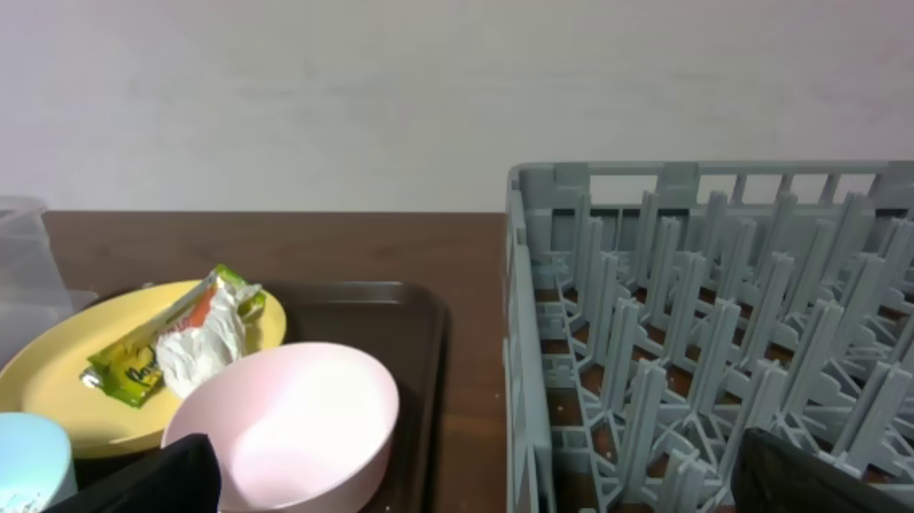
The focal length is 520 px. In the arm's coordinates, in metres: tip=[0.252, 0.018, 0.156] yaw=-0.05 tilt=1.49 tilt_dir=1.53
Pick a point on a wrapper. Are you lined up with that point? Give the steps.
Wrapper: pixel (182, 344)
Where the gripper would land if lowered straight down: below the picture
Gap right in the picture: about -0.197 m
Gap up in the picture: about 0.216 m
Picture right, in the arm's axes = (cos(yaw), sin(yaw)) = (cos(-0.05), sin(-0.05)) = (0.999, -0.050)
Picture up, in the arm's axes = (-sin(yaw), cos(yaw)) = (0.050, 0.999)
Move = gap right * picture right + gap up * picture up = -0.197 * (0.999, -0.050) + 0.216 * (0.050, 0.999) = (-0.186, 0.226) m
Goal = tip + move = (0.252, 0.018) + (-0.186, 0.226) = (0.066, 0.244) m
Distance to move = sqrt((-0.186)^2 + 0.226^2) = 0.293 m
Lined up (within 0.02 m)? 0.293 >= 0.02, so no
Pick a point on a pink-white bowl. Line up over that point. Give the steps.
Pink-white bowl: pixel (285, 435)
Where the gripper would land if lowered straight down: below the picture
Gap right in the picture: about -0.115 m
Gap up in the picture: about 0.159 m
Picture right, in the arm's axes = (cos(yaw), sin(yaw)) = (cos(-0.05), sin(-0.05)) = (0.999, -0.050)
Picture up, in the arm's axes = (-sin(yaw), cos(yaw)) = (0.050, 0.999)
Move = gap right * picture right + gap up * picture up = -0.115 * (0.999, -0.050) + 0.159 * (0.050, 0.999) = (-0.107, 0.165) m
Goal = tip + move = (0.252, 0.018) + (-0.107, 0.165) = (0.145, 0.183) m
Distance to move = sqrt((-0.107)^2 + 0.165^2) = 0.197 m
Lined up before the move (within 0.02 m)? 0.197 >= 0.02, so no
